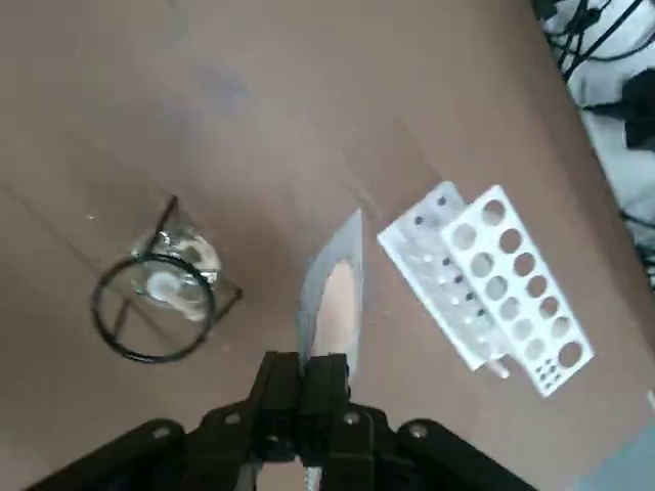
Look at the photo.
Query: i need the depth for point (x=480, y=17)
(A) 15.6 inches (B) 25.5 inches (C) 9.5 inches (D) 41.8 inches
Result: A
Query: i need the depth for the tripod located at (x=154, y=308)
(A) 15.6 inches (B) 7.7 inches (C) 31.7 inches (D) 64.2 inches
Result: A
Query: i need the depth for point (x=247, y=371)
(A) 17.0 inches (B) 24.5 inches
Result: A
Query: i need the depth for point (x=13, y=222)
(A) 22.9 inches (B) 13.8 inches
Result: B
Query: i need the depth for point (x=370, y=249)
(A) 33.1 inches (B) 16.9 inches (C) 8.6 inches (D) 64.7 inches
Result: B
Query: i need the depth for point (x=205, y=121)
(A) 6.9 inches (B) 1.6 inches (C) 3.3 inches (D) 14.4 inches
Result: D
